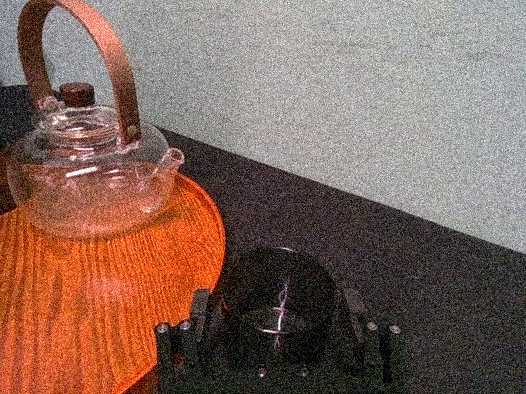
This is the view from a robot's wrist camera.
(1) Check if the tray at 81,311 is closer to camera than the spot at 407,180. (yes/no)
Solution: Yes
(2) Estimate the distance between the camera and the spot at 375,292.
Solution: 10.2 inches
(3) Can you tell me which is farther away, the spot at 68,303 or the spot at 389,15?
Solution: The spot at 389,15
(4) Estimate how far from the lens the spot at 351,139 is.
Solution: 14.7 inches
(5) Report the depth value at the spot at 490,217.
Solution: 12.8 inches
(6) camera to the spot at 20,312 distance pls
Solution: 8.8 inches
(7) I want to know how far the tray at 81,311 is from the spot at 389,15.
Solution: 14.3 inches
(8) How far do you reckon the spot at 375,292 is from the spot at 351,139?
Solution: 7.3 inches
